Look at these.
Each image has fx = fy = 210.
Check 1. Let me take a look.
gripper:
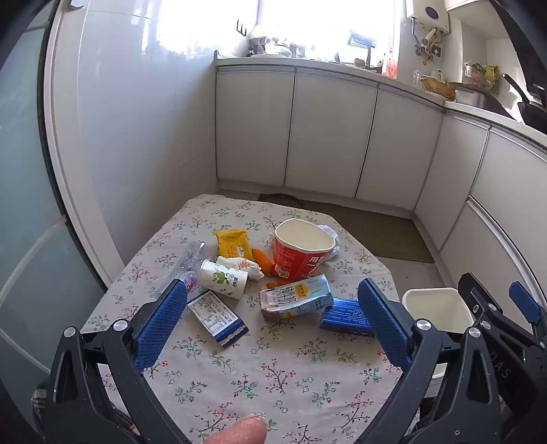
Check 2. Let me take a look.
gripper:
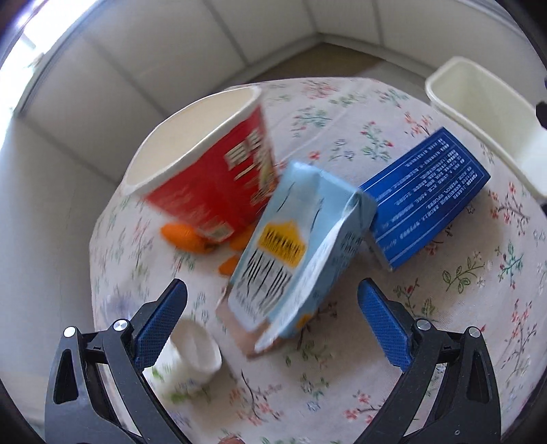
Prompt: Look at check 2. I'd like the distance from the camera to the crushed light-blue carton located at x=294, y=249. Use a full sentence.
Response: The camera sees the crushed light-blue carton located at x=294, y=249 at a depth of 4.4 in.

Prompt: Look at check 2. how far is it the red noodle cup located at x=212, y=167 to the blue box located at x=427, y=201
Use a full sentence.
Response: The red noodle cup located at x=212, y=167 and the blue box located at x=427, y=201 are 5.1 in apart.

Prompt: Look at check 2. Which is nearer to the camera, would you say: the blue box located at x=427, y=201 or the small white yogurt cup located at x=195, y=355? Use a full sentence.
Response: From the camera's viewpoint, the closer of the blue box located at x=427, y=201 and the small white yogurt cup located at x=195, y=355 is the blue box.

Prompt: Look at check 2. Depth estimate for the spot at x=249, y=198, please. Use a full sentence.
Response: From the lens, the spot at x=249, y=198 is about 6.1 in away.

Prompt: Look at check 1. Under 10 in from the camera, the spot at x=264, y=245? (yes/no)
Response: no

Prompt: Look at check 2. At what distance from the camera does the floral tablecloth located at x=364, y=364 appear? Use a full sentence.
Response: Looking through the camera, the floral tablecloth located at x=364, y=364 is about 4.4 in away.

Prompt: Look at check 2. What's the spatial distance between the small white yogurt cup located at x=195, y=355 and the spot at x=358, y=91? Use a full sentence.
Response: From the small white yogurt cup located at x=195, y=355 to the spot at x=358, y=91 it is 12.5 in.

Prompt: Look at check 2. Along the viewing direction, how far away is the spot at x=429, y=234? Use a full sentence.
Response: The camera sees the spot at x=429, y=234 at a depth of 3.7 in.

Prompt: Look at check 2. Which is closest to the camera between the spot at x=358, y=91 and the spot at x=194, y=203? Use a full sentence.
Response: For the spot at x=358, y=91 versus the spot at x=194, y=203, closer to the camera is the spot at x=194, y=203.

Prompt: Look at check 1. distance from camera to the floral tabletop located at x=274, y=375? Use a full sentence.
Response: Relative to the camera, the floral tabletop located at x=274, y=375 sits at a depth of 10.3 in.

